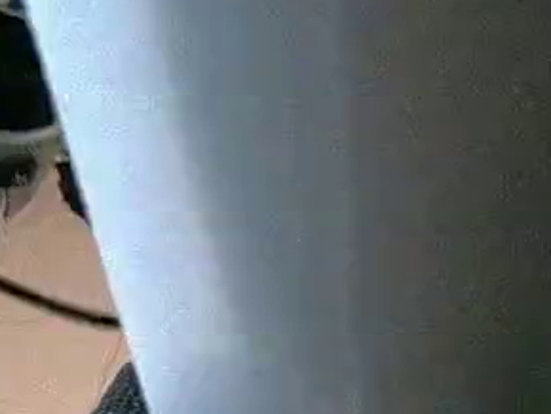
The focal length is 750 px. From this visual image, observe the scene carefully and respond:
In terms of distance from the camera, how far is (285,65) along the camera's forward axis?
0.04 metres

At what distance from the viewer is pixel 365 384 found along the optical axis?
0.05 meters

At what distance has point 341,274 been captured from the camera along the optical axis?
0.151ft

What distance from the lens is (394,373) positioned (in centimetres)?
4.9

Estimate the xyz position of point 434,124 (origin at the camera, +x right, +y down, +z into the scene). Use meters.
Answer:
(0.008, -0.004, 0.041)

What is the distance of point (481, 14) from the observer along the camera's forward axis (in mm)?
38

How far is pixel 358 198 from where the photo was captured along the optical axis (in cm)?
4.3

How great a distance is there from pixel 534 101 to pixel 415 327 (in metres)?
0.02

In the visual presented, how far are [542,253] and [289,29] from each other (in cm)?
2.0

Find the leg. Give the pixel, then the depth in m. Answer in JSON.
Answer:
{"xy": [371, 196], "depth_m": 0.043}

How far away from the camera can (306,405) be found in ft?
0.17

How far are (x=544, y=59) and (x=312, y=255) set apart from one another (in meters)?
0.02

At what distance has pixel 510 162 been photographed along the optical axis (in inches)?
1.64

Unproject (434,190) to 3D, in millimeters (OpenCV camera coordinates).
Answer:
(9, -1, 43)
